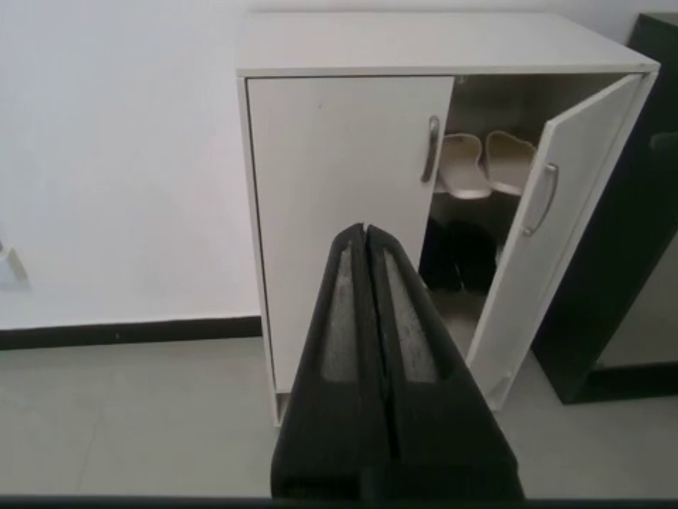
Find the distance between the dark slippers located at (454, 252) and the white slippers located at (485, 160).
A. 18.5 cm
B. 28.8 cm

A

Is the white slippers located at (485, 160) at less than 200 cm from the camera?
A. Yes
B. No

A

Determine whether the spot at (235, 323) or the spot at (497, 357) is closer to the camera.
A. the spot at (235, 323)
B. the spot at (497, 357)

B

what is distance of the dark slippers located at (454, 252) to the camera
A. 45.2 cm
B. 24.4 cm
C. 83.6 cm

C

